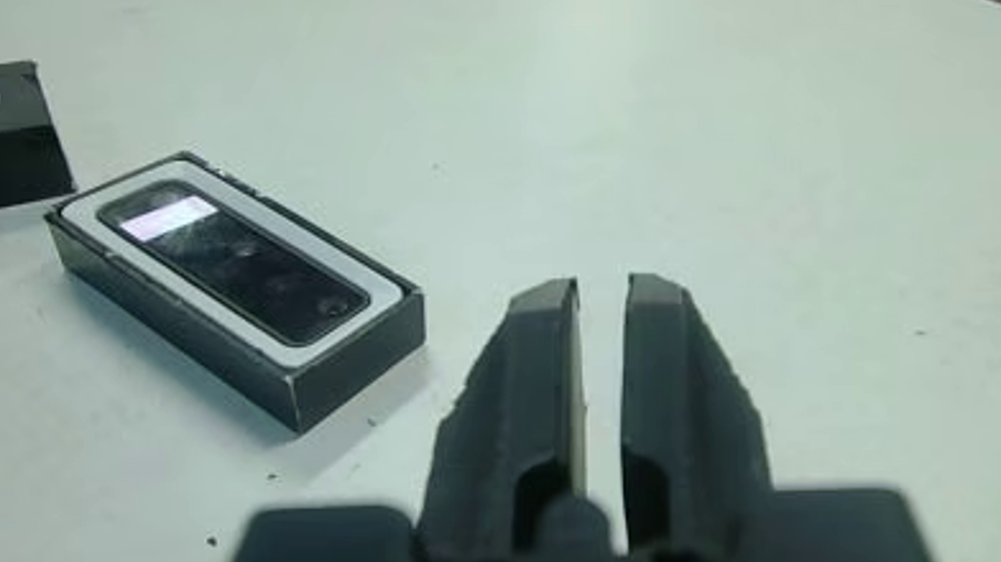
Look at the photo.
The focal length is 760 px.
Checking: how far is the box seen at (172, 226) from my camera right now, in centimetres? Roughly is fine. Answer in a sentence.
The camera is separated from the box seen at (172, 226) by 23 cm.
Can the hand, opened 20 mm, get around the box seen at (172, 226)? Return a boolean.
false
